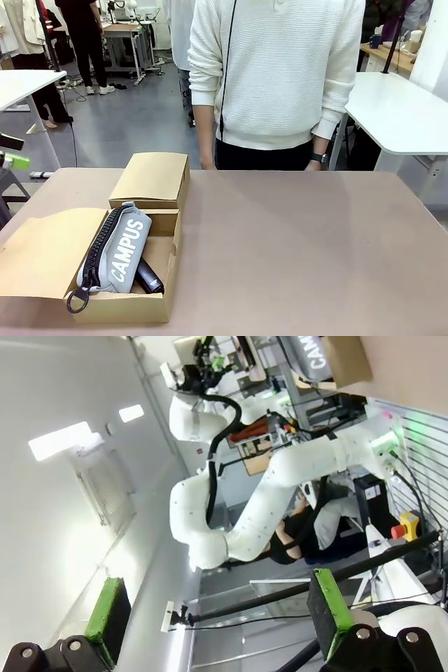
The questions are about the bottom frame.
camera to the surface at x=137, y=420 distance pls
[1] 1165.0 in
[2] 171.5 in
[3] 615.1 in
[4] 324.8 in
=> [2] 171.5 in
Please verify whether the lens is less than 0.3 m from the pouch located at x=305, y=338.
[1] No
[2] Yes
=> [1] No
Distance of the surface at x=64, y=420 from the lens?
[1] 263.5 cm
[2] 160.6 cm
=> [1] 263.5 cm
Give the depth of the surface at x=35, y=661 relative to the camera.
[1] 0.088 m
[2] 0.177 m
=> [1] 0.088 m
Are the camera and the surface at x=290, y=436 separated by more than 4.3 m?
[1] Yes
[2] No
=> [2] No
